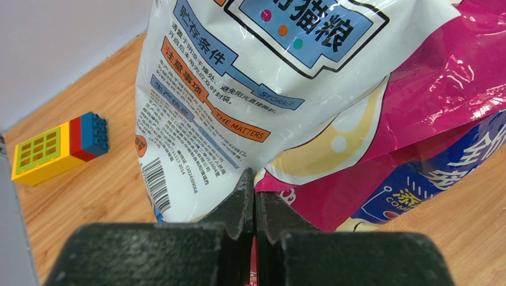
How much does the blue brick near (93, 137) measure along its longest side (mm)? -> Around 67 mm, longest side.
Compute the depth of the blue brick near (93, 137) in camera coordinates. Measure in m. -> I'd say 0.384 m.
